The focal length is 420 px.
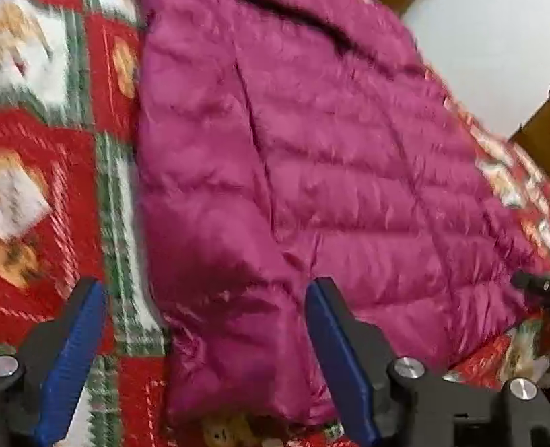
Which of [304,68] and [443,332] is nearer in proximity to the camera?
[443,332]

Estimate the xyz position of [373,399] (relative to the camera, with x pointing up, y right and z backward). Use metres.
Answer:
(-0.035, 0.021, -0.076)

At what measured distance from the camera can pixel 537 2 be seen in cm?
162.2

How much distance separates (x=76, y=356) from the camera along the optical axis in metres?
0.084

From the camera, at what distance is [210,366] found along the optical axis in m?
0.145

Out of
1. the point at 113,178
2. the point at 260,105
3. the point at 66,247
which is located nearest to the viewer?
the point at 66,247

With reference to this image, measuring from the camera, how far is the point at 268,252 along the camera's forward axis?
0.554ft

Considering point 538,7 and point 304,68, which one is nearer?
point 304,68

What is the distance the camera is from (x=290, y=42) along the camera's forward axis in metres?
0.319

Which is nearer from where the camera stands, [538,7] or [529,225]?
[529,225]

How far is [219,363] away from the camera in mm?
145

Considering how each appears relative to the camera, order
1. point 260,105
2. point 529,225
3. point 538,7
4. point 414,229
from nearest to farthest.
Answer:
point 260,105 < point 414,229 < point 529,225 < point 538,7

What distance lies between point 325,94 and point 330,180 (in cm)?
8.6

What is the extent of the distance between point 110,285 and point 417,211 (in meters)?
0.226

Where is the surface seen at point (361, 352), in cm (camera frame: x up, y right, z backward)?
(-2.9, 2.0, -8.8)

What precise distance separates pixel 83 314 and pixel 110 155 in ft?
0.327

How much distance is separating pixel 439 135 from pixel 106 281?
0.383 metres

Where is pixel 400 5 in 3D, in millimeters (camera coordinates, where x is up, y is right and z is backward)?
(1305, 835, -2236)

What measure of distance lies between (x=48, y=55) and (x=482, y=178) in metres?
0.454

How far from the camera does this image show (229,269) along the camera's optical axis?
6.07 inches

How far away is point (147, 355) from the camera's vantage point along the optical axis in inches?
5.96

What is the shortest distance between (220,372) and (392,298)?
0.127 m

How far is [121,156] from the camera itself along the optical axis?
17.7 centimetres
